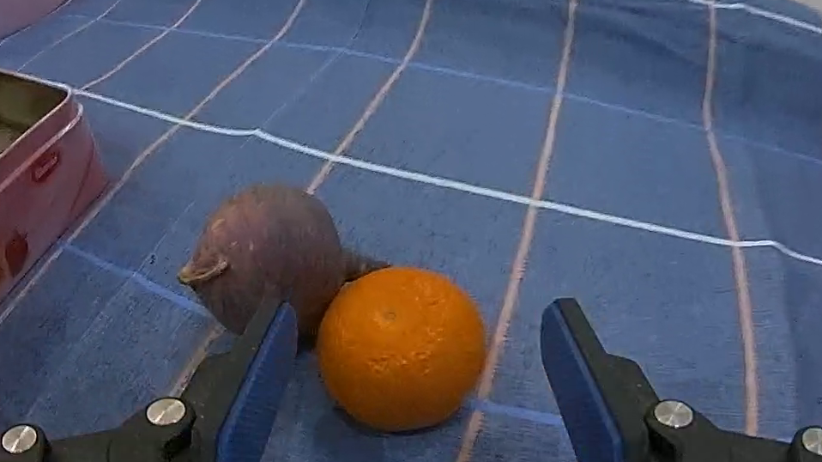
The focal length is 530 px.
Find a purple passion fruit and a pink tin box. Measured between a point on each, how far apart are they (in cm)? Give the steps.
Purple passion fruit: pixel (273, 258), depth: about 13.5 cm
Pink tin box: pixel (7, 216), depth: about 16.1 cm
Gap across the image: about 12.3 cm
Depth gap = 16.1 - 13.5 = 2.6 cm
Distance = sqrt(gap across the image^2 + depth gap^2) = sqrt(12.3^2 + 2.6^2) = 12.6 cm
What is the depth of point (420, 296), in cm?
13.6
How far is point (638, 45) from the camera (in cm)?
28.5
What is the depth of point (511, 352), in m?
0.159
